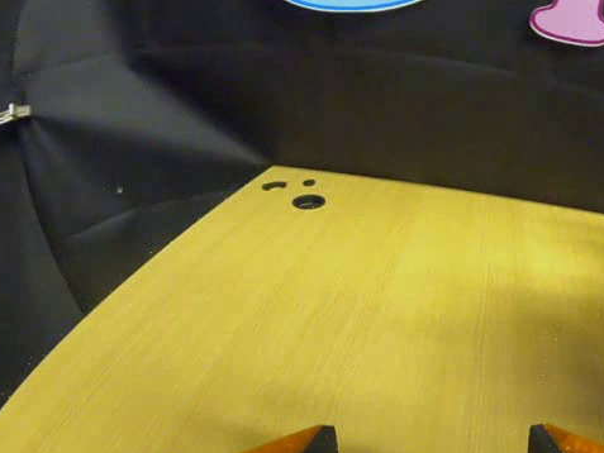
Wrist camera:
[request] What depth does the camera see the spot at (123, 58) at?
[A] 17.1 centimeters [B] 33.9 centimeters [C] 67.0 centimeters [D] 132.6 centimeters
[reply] [C]
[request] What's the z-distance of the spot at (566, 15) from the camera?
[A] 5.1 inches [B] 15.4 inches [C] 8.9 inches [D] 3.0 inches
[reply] [B]
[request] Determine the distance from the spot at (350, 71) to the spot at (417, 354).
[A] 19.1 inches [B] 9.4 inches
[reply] [A]
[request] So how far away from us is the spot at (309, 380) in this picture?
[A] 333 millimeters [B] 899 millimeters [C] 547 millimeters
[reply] [A]
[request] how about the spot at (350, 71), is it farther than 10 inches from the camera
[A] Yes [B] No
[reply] [A]
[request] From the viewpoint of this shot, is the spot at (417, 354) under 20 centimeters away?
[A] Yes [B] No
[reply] [B]
